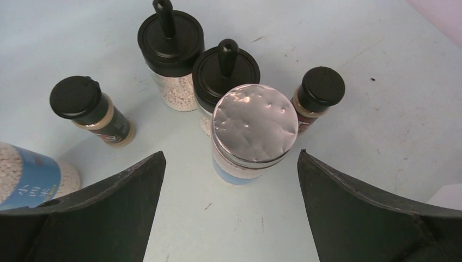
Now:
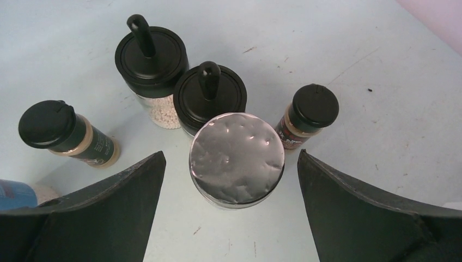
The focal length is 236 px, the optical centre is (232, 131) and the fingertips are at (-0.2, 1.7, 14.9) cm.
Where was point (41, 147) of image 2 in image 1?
[68, 118]
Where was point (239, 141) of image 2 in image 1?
[257, 108]
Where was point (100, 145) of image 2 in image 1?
[119, 122]
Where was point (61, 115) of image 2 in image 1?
[88, 90]
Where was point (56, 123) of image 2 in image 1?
[84, 96]
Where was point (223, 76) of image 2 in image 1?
[239, 56]
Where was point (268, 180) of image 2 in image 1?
[283, 143]
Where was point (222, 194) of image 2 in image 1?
[242, 153]
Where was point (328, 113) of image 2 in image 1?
[336, 93]
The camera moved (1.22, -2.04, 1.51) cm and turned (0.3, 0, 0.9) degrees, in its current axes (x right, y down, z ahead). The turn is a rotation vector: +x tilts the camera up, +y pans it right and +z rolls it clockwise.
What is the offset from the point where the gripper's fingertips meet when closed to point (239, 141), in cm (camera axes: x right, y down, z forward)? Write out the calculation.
In image 1: (257, 108)
Lens distortion: small
With the camera's turn undone = (257, 108) rotated by (-0.3, 0, -0.9) degrees = (257, 109)
Parallax in y = 109 - 141 = -32 px
Pixels from centre = 109 - 131 = -22 px
Depth = (focal length × move down - pixels from centre × move ahead) / parallax = (236 × (-2.04) - (-22) × 1.51) / (-32) = (-481.44 - (-33.22)) / (-32) = -448.22 / (-32) = 14.0 cm
Right of the camera = (x - centre x) × depth / focal length = (239 - 232) × 14.0 / 236 = 0.4 cm
Down from the camera = (y - centre y) × depth / focal length = (141 - 131) × 14.0 / 236 = 0.6 cm
Offset = (right, down, depth) - fingertips = (0.4, 0.6, 14.0) - (-0.2, 1.7, 14.9) = (0.6, -1.1, -0.9) cm
Between the fingers? maybe
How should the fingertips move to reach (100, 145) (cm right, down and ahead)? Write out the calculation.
In image 1: (119, 122)
Lens distortion: small
With the camera's turn undone = (119, 122) rotated by (-0.3, 0, -0.9) degrees = (119, 125)
Parallax in y = 125 - 145 = -20 px
Pixels from centre = 125 - 131 = -6 px
Depth = (focal length × move down - pixels from centre × move ahead) / parallax = (236 × (-2.04) - (-6) × 1.51) / (-20) = (-481.44 - (-9.06)) / (-20) = -472.38 / (-20) = 23.6 cm
Right of the camera ≈ -13.4 cm
Down from the camera ≈ 1.5 cm
Offset = (right, down, depth) - fingertips = (-13.4, 1.5, 23.6) - (-0.2, 1.7, 14.9) = (-13.2, -0.2, 8.7) cm
Between the fingers? no
